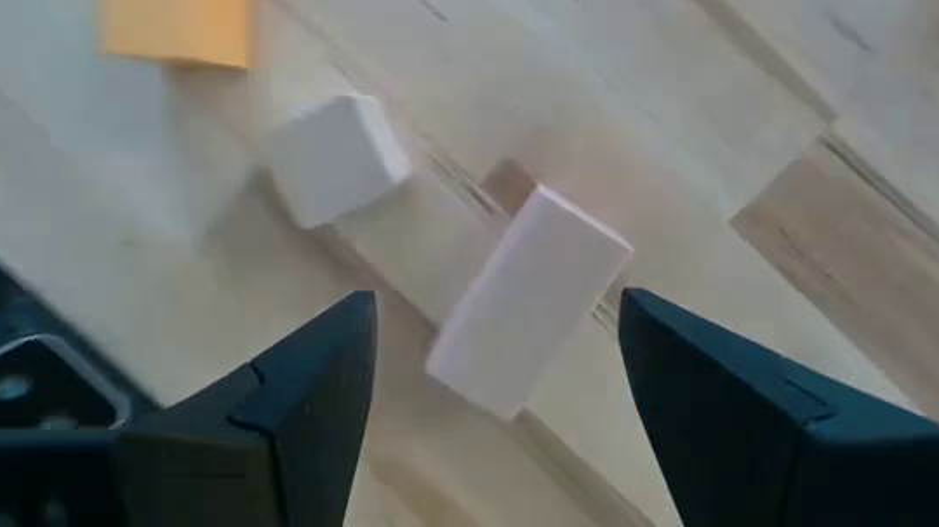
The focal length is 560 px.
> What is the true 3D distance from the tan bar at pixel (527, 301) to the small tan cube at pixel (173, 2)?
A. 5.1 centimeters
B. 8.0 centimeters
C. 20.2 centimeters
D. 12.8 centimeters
D
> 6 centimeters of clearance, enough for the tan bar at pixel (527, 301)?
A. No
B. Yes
B
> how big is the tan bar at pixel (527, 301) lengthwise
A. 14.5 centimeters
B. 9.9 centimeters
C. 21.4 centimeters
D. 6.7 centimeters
D
